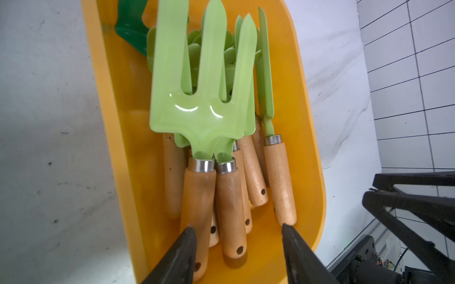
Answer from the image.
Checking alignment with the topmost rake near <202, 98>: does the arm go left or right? Left
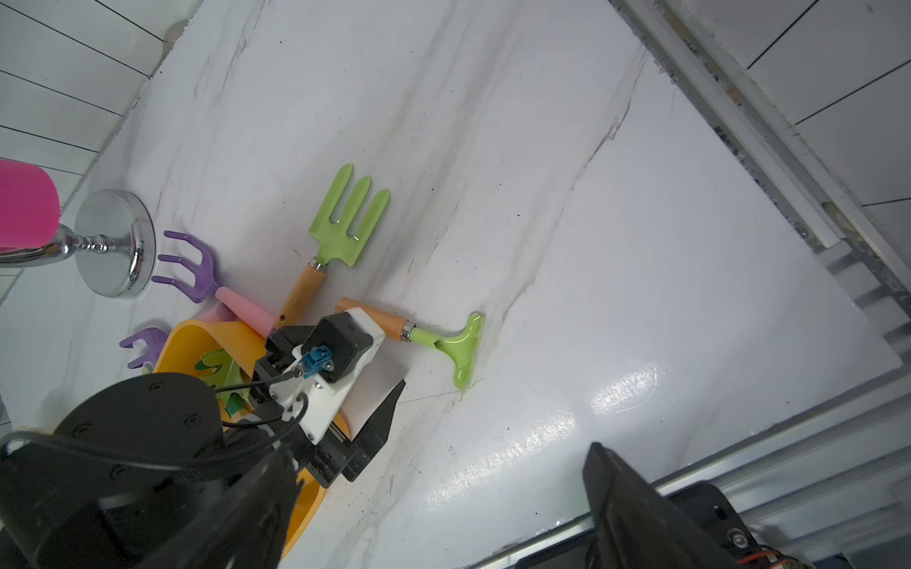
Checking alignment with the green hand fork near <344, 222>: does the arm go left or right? Left
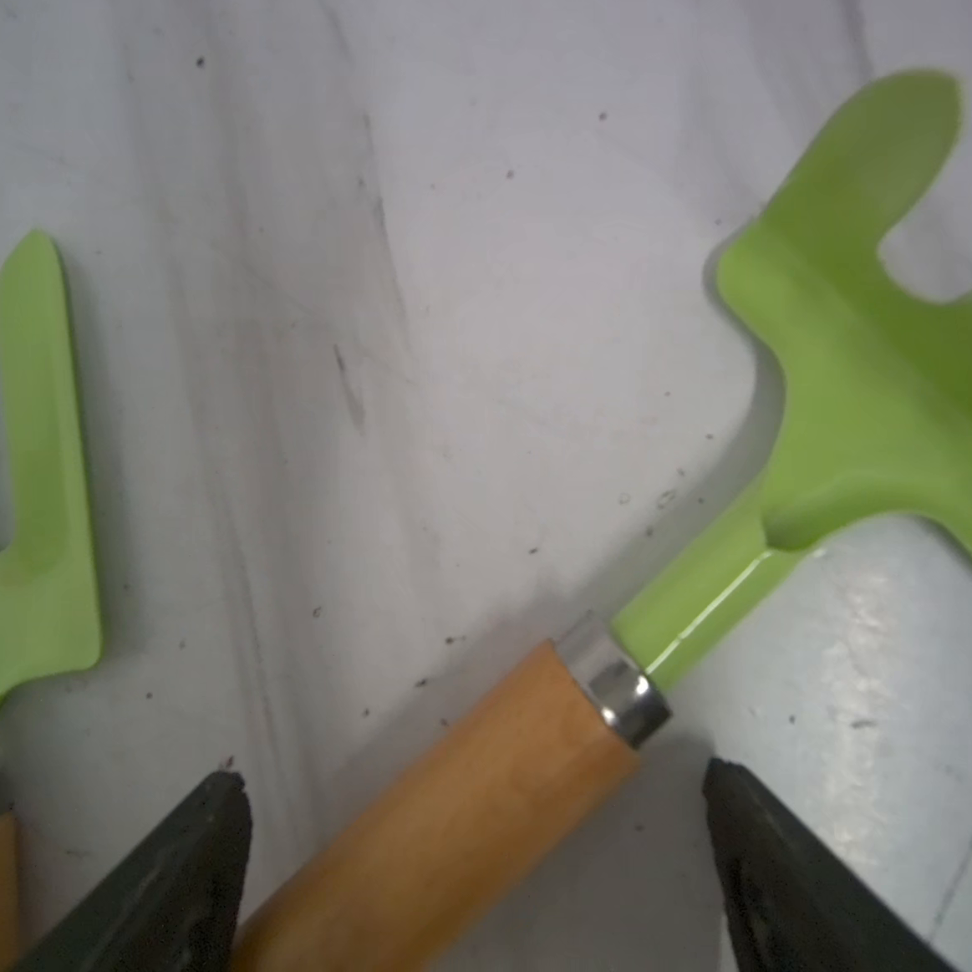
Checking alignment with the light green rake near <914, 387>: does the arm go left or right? Right
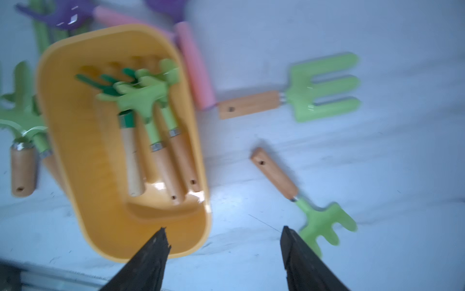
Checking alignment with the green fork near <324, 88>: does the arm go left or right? Right
